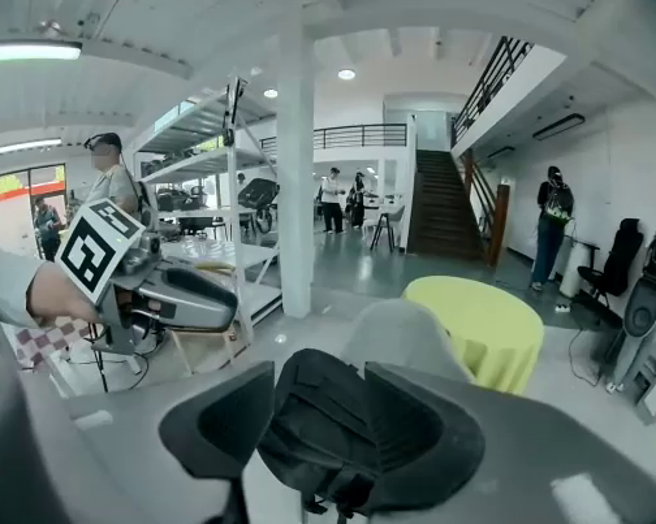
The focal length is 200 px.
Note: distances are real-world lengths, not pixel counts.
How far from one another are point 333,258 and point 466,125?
5.422m

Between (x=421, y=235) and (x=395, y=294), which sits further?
(x=421, y=235)

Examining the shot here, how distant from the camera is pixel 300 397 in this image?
1.050 ft

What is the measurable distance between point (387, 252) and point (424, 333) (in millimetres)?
2659

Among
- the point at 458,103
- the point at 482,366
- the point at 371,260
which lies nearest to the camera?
the point at 482,366

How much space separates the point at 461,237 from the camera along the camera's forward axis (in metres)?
3.224

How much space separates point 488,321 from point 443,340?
0.261m

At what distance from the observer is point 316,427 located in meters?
0.286

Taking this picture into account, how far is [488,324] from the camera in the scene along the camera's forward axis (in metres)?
0.570

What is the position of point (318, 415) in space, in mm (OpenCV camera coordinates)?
(-16, 286, 309)

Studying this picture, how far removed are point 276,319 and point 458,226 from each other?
3.604m

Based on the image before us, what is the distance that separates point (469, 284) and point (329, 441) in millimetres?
1003

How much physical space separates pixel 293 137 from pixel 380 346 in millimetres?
1520

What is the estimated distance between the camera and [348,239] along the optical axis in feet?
13.130

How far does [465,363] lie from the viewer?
0.512 metres

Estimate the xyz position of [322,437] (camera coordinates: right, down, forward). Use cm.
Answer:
(-0.7, 30.7, 27.3)

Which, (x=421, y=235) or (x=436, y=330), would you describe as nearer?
(x=436, y=330)

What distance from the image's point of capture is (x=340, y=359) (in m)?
0.505

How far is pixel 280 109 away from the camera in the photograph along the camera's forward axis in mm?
1324

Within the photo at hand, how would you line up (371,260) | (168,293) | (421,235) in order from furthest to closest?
(421,235)
(371,260)
(168,293)

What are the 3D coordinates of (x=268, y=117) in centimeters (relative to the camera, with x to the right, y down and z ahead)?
(-52.3, -131.1, 150.5)

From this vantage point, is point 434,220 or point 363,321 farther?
point 434,220

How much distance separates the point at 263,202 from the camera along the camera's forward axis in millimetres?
1377
